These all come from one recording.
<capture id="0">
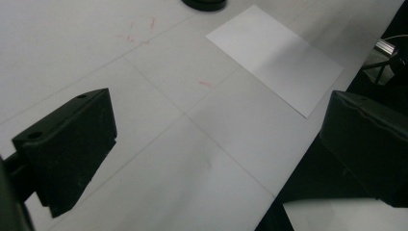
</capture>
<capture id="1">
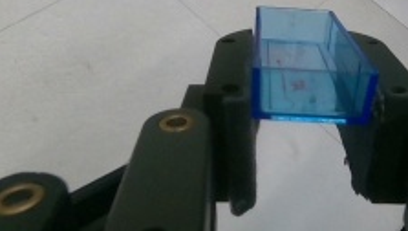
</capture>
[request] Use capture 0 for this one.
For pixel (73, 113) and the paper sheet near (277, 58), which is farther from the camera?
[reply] paper sheet near (277, 58)
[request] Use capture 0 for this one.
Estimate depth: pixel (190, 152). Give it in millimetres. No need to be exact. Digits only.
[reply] 181
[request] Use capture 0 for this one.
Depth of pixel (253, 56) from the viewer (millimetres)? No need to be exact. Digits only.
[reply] 248
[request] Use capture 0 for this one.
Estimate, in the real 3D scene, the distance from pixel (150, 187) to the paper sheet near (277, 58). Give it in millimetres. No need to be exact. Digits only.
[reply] 203
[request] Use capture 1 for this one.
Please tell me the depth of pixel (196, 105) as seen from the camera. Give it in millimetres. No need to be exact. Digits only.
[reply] 92
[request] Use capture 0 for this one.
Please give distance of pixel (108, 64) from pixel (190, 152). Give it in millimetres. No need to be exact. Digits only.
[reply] 122
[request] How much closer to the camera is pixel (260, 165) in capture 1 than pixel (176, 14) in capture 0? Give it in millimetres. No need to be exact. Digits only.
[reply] 78
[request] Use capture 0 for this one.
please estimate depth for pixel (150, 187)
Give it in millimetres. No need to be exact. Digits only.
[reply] 163
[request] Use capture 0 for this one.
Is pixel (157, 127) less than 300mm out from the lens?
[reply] yes
